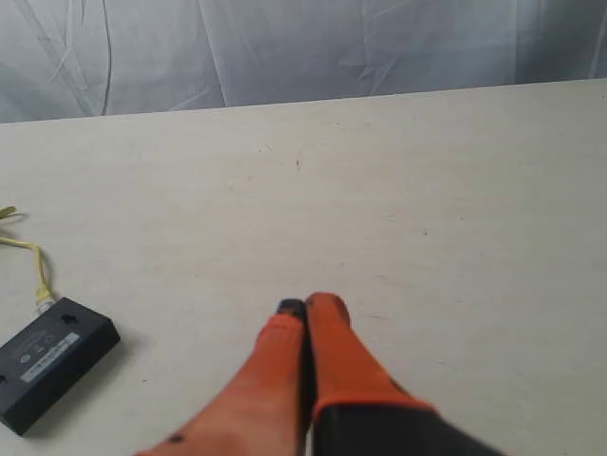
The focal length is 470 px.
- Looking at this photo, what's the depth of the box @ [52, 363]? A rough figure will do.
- About 31 centimetres.
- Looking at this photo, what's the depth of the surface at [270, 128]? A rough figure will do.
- About 63 centimetres.
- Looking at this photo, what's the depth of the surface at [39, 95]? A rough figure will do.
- About 88 centimetres.
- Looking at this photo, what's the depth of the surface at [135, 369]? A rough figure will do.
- About 33 centimetres.
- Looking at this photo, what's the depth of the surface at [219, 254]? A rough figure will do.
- About 43 centimetres.
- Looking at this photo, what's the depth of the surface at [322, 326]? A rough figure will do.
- About 10 centimetres.
